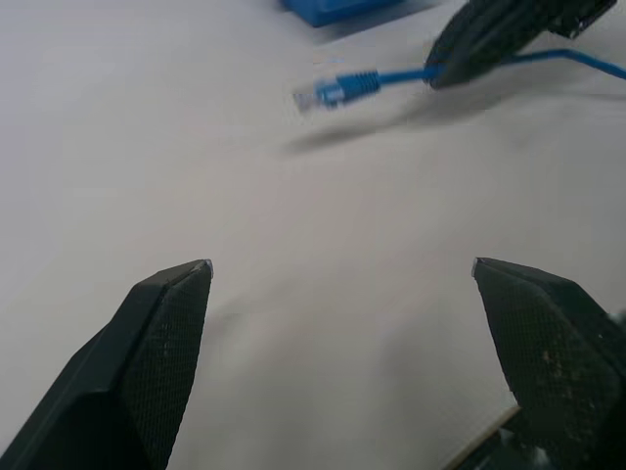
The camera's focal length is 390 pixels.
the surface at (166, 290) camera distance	8 centimetres
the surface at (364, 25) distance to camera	28 centimetres
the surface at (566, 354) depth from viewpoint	7 centimetres
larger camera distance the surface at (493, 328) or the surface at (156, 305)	the surface at (493, 328)
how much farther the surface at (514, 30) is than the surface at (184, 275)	10 centimetres
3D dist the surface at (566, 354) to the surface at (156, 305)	7 centimetres
